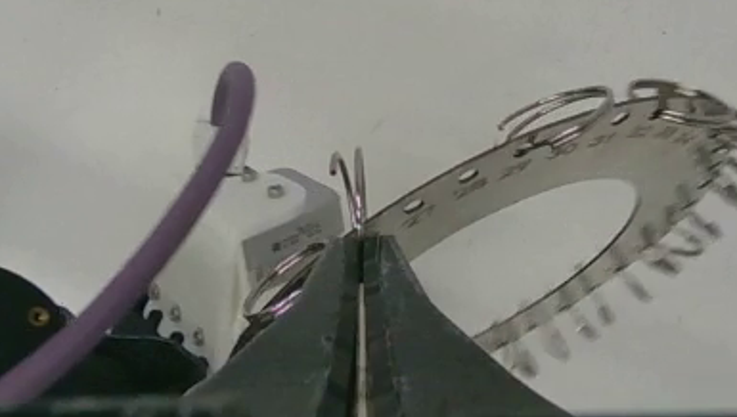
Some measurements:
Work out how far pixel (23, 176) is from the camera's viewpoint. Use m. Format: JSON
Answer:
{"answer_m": 0.608}
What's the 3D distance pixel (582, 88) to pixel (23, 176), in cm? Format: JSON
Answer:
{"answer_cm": 40.3}
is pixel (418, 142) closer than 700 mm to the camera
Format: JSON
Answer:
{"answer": true}
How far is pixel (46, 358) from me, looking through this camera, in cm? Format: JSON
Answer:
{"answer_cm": 18.7}
